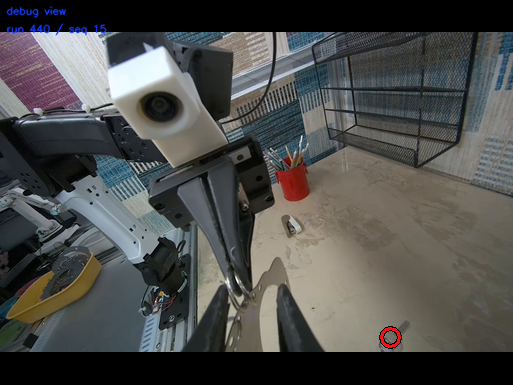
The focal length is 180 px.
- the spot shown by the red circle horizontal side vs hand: Right.
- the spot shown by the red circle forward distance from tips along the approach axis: 9.3 centimeters.
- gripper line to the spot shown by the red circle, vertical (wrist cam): 22.6 centimeters down.
